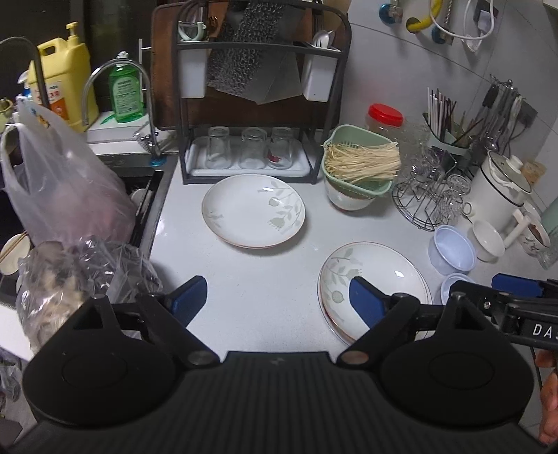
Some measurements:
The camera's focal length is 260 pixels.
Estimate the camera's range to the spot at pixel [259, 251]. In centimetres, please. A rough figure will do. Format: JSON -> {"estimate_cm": 43}
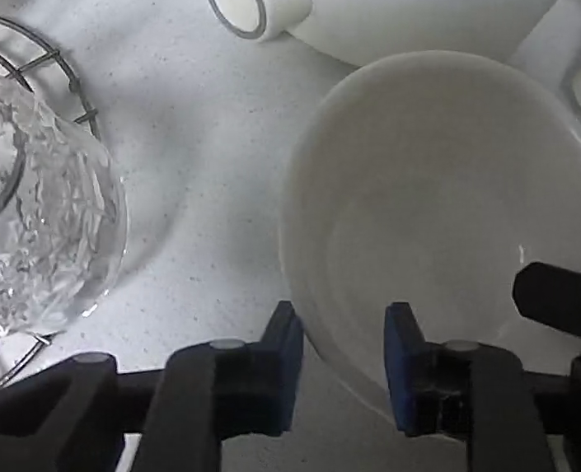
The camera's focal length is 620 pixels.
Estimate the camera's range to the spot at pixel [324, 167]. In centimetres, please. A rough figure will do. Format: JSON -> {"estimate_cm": 18}
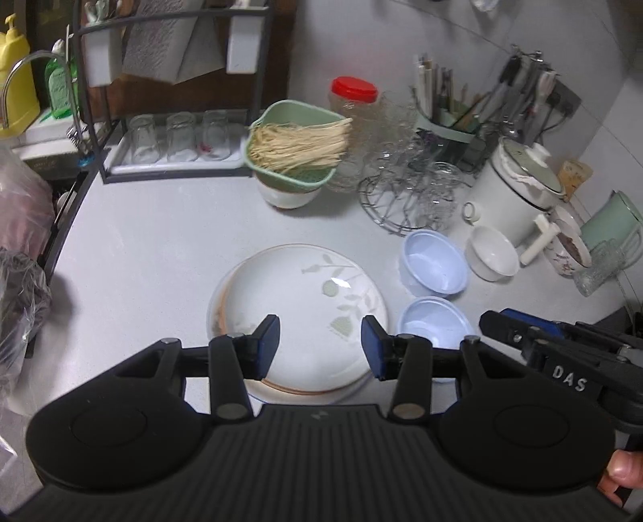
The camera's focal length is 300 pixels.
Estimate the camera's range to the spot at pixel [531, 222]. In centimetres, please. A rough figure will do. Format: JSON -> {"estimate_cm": 48}
